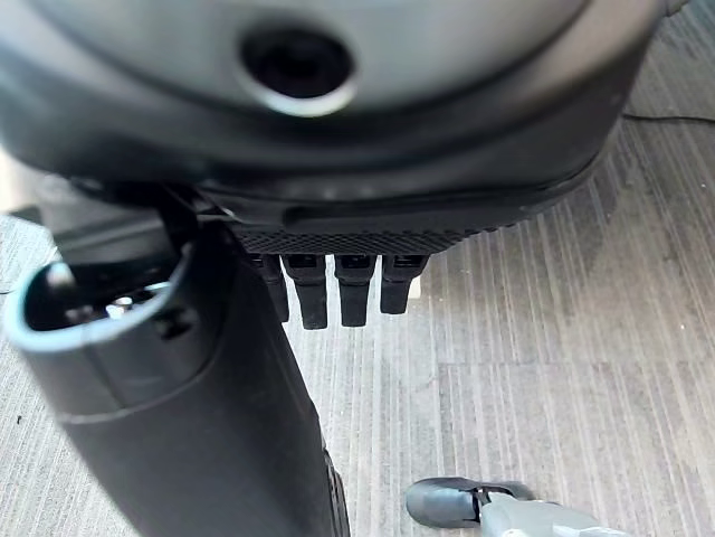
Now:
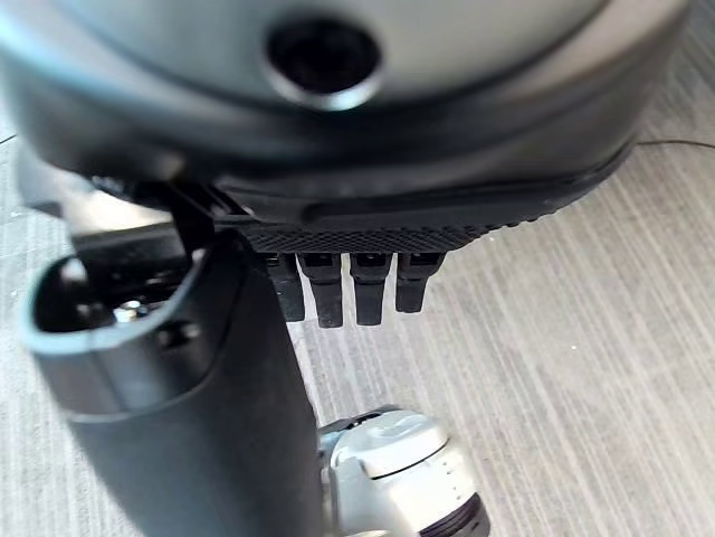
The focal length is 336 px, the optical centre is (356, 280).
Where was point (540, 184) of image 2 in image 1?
on the gripper
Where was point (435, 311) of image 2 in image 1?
[595, 371]
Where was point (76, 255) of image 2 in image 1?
on the gripper
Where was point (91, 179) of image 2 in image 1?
moved
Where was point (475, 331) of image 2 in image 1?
[645, 408]
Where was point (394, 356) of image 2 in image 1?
[535, 406]
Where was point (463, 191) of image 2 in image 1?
on the gripper
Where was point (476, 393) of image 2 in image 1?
[631, 480]
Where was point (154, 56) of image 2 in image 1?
moved
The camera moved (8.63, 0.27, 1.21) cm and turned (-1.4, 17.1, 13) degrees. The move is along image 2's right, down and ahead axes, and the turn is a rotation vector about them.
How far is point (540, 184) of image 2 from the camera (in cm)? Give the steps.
Same point in image 1: it moves with the camera, so can't triangulate
Depth ~ 6.1 cm
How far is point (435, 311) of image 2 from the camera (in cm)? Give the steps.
Same point in image 1: (595, 371)
Lens distortion: small
With the camera's turn undone = (595, 371) rotated by (1.4, -17.1, -13) degrees = (478, 312)
Disparity in x = 478 - 435 = 43 px
Pixels from centre = 478 - 356 = 122 px
Depth = (focal length * move right - pixels from centre * move ahead) / disparity = (336 * 8.63 - 122 * 1.21) / 43 = (2899.68 - 147.62) / 43 = 2752.06 / 43 = 64.0 cm
